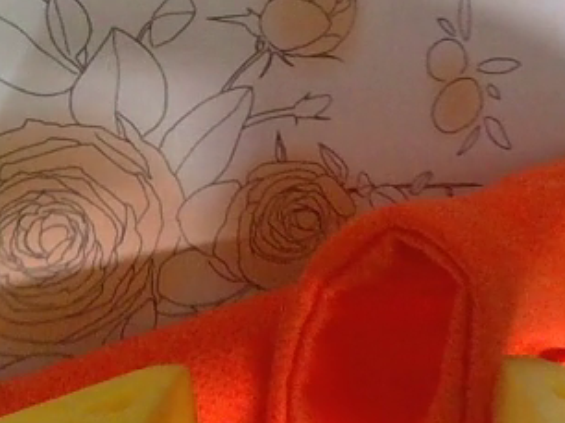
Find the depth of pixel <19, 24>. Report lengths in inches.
4.2
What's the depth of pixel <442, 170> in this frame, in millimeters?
148
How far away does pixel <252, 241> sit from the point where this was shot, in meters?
0.136
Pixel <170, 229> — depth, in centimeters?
12.8
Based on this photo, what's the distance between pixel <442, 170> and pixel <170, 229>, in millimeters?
57
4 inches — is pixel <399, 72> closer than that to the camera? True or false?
false
